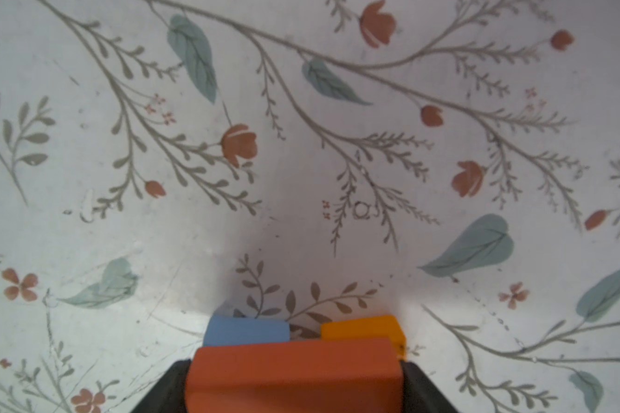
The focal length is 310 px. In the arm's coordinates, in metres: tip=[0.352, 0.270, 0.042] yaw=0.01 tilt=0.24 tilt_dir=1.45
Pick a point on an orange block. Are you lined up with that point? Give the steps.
Orange block: at (294, 400)
Going straight down, the gripper lands at: (292, 380)
Offset right in the image ≈ 0.000 m
Offset up in the image ≈ 0.002 m
Image right, in the arm's axes = (cos(yaw), sin(yaw)) = (cos(0.01), sin(0.01)) = (1.000, 0.010)
Image up, in the arm's axes = (-sin(yaw), cos(yaw)) = (-0.010, 1.000)
Move = offset right × image right + offset up × image up = 0.000 × (1.000, 0.010) + 0.002 × (-0.010, 1.000) = (0.000, 0.002) m
New position = tip + move = (0.352, 0.270) + (0.000, 0.002) = (0.352, 0.272) m
Length of the move = √(0.000² + 0.002²) = 0.002 m
Lined up (within 0.02 m)? 0.002 < 0.02, so yes
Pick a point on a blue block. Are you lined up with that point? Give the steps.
Blue block: at (229, 331)
Going straight down, the gripper lands at: (292, 380)
Offset right in the image ≈ -0.021 m
Offset up in the image ≈ 0.006 m
Image right, in the arm's axes = (cos(yaw), sin(yaw)) = (cos(0.01), sin(0.01)) = (1.000, 0.010)
Image up, in the arm's axes = (-sin(yaw), cos(yaw)) = (-0.010, 1.000)
Move = offset right × image right + offset up × image up = -0.021 × (1.000, 0.010) + 0.006 × (-0.010, 1.000) = (-0.021, 0.006) m
New position = tip + move = (0.352, 0.270) + (-0.021, 0.006) = (0.331, 0.276) m
Length of the move = √((-0.021)² + 0.006²) = 0.022 m
Lined up (within 0.02 m)? 0.022 ≥ 0.02, so no
